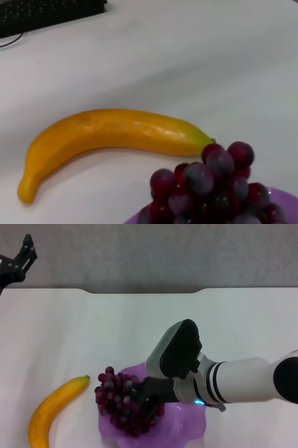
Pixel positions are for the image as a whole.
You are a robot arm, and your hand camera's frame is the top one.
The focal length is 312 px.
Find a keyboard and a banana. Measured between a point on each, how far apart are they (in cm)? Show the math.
Keyboard: at (49, 6), depth: about 52.3 cm
Banana: at (111, 134), depth: about 31.3 cm
Offset across the image: about 23.9 cm
Depth offset = 52.3 - 31.3 = 21.0 cm
Straight-line distance = sqrt(offset across the image^2 + depth offset^2) = sqrt(23.9^2 + 21.0^2) = 31.8 cm
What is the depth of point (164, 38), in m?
0.486
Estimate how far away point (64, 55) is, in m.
0.454
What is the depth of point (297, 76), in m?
0.421
